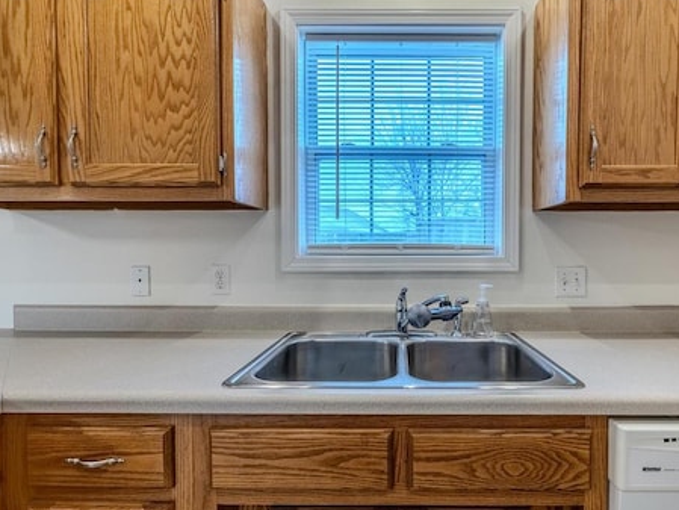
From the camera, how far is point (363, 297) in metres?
1.83

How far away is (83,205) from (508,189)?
152cm

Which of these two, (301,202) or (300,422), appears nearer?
(300,422)

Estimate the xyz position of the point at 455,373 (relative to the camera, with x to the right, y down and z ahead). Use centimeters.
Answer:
(40, 41, 163)

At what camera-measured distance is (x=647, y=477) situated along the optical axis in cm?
95

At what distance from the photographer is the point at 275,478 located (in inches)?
43.1

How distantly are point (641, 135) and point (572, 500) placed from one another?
1.03 metres

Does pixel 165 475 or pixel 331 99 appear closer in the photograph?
pixel 165 475

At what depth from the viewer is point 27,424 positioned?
1154mm

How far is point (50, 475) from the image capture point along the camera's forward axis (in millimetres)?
1147

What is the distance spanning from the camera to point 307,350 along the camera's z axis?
1693mm

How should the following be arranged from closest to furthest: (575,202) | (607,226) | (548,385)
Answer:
1. (548,385)
2. (575,202)
3. (607,226)

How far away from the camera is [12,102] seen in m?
1.55

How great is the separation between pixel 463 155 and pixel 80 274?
4.98 feet

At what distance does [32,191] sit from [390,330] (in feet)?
3.95

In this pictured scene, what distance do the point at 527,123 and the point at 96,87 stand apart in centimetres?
142

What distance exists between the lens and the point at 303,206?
1883 mm

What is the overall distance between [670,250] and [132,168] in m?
1.87

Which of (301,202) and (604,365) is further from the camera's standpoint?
(301,202)

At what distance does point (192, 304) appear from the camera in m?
1.89

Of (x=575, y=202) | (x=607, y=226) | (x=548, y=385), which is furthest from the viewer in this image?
(x=607, y=226)

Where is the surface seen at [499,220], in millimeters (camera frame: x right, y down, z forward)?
(614, -132, 1788)

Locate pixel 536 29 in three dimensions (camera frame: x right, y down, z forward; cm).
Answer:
(71, -81, 167)
